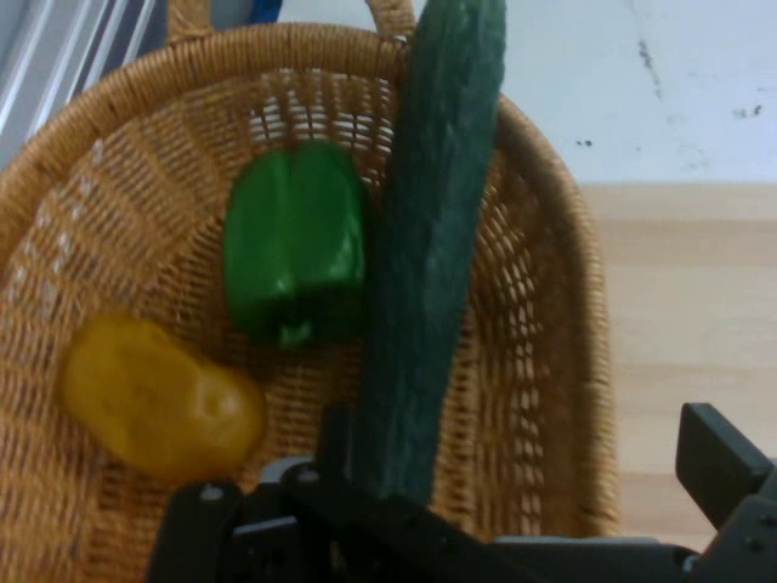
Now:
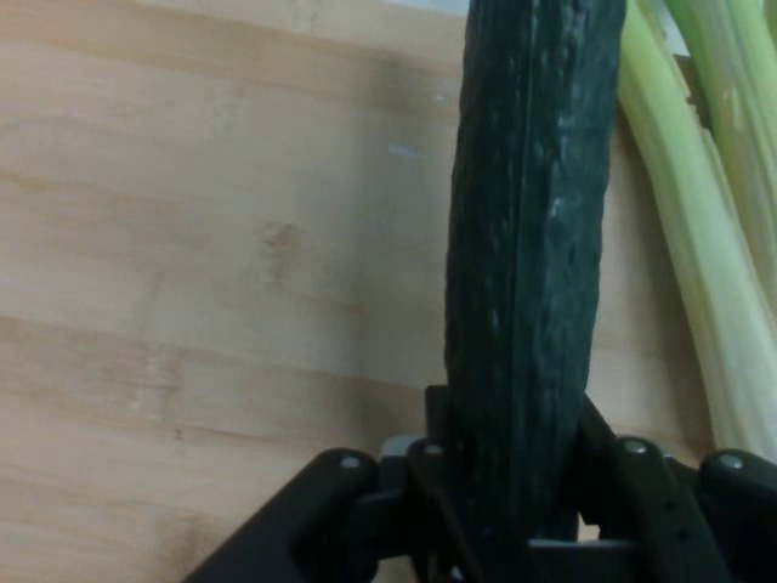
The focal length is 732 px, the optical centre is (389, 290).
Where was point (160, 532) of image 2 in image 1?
out of view
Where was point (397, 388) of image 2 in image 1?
out of view
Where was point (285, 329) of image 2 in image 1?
out of view
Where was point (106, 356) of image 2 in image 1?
out of view
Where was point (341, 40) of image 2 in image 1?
out of view
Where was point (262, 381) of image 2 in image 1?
out of view
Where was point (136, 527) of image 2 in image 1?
out of view
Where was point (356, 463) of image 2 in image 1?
on the gripper
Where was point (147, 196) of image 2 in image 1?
out of view
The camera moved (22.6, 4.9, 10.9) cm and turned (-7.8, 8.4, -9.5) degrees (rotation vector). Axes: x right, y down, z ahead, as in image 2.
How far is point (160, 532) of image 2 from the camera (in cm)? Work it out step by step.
Match in image 1: out of view, so can't triangulate
Depth by eye ≈ 19.3 cm
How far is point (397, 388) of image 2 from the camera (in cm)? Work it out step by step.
Match in image 1: out of view, so can't triangulate
Depth by eye ≈ 21.2 cm
